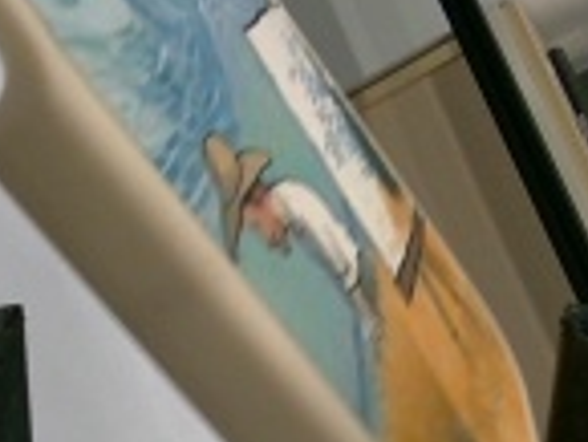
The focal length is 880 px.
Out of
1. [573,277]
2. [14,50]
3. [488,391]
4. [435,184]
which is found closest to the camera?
[14,50]

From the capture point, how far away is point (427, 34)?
145.5 cm

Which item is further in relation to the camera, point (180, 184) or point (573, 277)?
point (573, 277)

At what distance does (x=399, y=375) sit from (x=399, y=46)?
141.0 cm

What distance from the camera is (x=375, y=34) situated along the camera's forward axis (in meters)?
1.486

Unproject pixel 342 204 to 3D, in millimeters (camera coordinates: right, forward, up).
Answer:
(6, 115, 2)

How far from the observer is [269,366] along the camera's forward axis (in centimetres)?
8.0

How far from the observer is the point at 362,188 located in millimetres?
126

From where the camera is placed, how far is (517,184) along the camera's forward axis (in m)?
1.420

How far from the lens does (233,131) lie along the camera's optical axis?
9.6 centimetres

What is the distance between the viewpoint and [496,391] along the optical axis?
0.130 metres

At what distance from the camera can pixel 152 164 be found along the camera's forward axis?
0.255 ft

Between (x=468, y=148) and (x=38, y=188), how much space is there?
4.640 feet

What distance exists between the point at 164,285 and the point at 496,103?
42.85 inches

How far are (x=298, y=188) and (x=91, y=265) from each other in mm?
32

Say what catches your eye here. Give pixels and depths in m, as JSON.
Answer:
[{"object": "case", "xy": [212, 293], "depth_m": 0.079}]

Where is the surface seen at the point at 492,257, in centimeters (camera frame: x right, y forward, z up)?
(31.2, 143.3, -6.2)

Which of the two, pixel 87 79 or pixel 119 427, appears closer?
pixel 87 79
